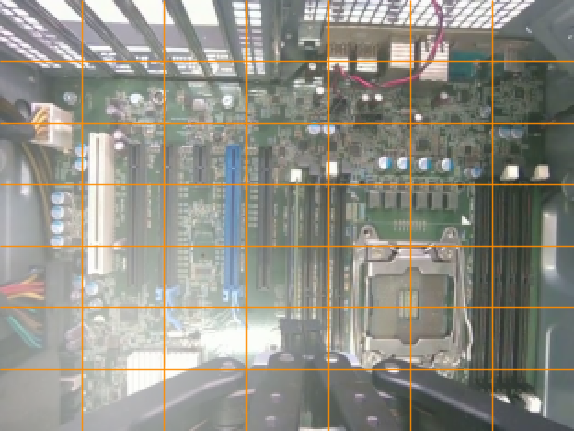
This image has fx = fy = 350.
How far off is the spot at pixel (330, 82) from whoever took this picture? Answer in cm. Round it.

23

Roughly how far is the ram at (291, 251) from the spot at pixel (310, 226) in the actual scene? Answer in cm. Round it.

2

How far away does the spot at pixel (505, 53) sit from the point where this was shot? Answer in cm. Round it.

21

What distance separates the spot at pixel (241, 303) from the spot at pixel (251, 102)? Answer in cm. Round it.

13

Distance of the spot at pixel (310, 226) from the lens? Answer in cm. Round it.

23

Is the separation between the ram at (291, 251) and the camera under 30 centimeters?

Yes.

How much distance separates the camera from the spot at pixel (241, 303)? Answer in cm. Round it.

23

